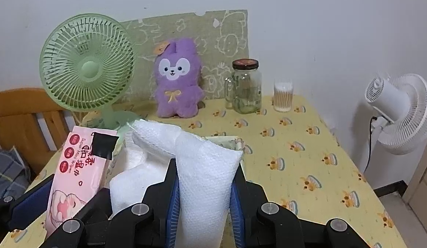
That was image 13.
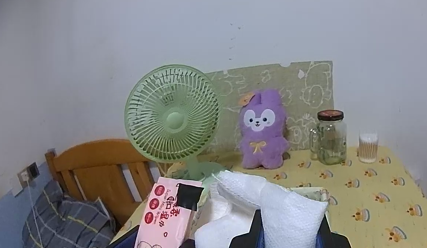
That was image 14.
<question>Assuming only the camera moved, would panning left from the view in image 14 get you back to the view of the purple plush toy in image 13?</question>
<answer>No</answer>
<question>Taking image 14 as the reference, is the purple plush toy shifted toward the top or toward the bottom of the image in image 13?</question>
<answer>Toward the top</answer>
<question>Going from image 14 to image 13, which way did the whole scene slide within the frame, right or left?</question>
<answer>Left</answer>
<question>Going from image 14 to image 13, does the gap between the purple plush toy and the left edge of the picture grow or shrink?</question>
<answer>Shrink</answer>
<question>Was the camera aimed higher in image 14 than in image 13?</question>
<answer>Yes</answer>
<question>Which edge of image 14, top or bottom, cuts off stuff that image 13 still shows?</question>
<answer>Bottom</answer>
